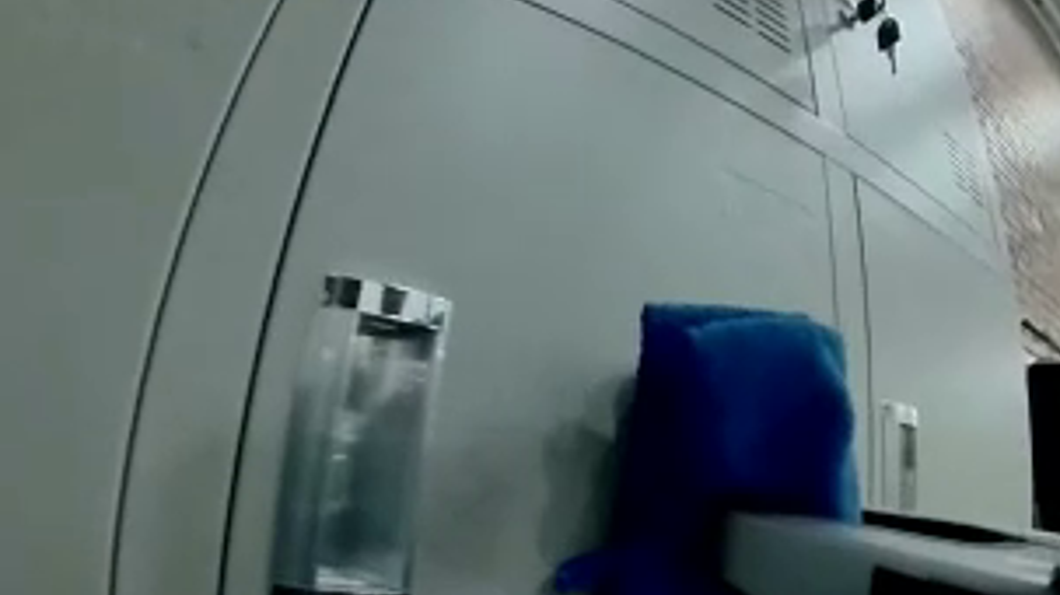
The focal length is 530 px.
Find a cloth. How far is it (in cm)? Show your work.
Pixel: (729, 460)
Edges: (619, 435), (858, 515)
Size in the image = √((858 - 619)² + (515 - 435)²) = 252 px
Real size ≈ 7.9 cm
Depth = focal length × real size / size in the image = 530 × 7.9 / 252 = 16.6 cm
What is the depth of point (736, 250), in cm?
24.1
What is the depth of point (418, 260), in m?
0.168
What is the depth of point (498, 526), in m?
0.167
